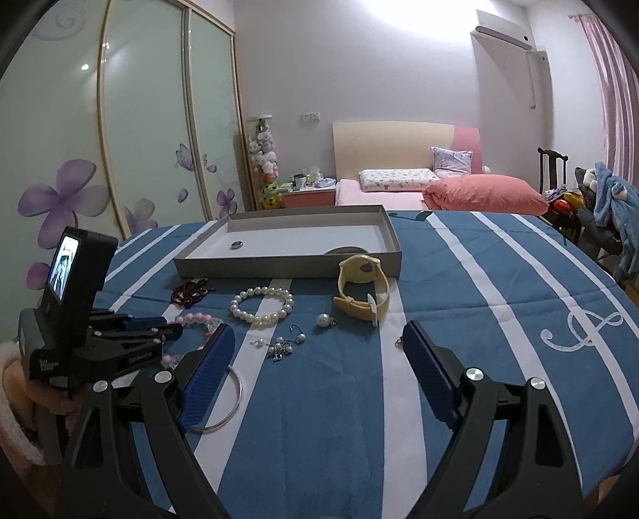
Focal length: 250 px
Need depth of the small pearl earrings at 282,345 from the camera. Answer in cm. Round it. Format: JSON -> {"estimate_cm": 21}
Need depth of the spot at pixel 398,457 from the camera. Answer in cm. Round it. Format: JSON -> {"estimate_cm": 11}
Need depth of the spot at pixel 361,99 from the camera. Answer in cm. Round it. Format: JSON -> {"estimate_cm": 191}
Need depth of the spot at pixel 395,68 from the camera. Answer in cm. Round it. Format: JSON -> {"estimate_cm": 172}
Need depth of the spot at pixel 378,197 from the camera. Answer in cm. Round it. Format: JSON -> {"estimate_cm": 168}
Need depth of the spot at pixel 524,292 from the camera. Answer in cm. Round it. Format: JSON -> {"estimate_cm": 23}
